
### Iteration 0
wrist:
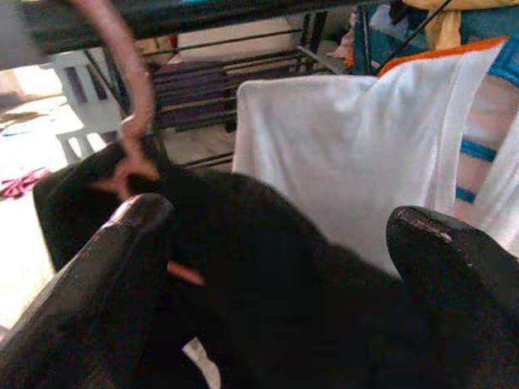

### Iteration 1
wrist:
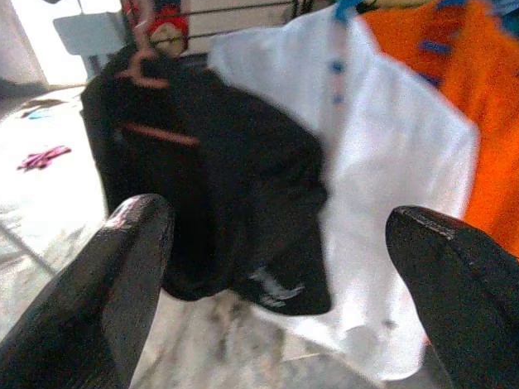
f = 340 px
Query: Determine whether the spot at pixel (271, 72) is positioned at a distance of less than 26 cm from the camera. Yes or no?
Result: No.
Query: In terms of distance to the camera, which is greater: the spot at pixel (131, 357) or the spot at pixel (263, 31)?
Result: spot at pixel (263, 31)
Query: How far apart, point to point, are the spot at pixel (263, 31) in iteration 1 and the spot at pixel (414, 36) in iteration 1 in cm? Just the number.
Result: 20.1
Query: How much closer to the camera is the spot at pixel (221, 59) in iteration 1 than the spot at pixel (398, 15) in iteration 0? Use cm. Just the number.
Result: 24.6
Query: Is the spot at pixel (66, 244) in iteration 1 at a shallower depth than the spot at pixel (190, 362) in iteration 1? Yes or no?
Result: No.
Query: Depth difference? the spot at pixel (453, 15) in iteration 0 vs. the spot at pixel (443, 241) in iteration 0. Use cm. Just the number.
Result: 55.2
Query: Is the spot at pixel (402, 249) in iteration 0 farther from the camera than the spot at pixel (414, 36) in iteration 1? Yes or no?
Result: No.
